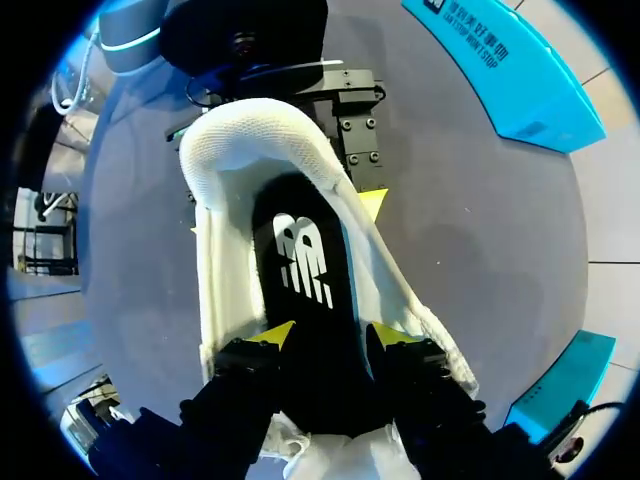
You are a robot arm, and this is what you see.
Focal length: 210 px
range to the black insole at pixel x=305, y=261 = 12.3 centimetres
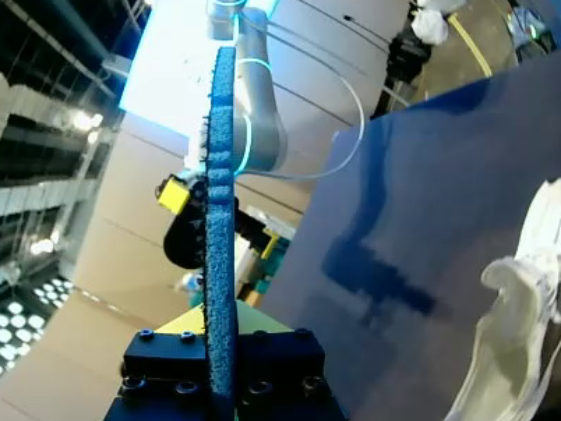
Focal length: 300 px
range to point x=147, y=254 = 231.9 centimetres
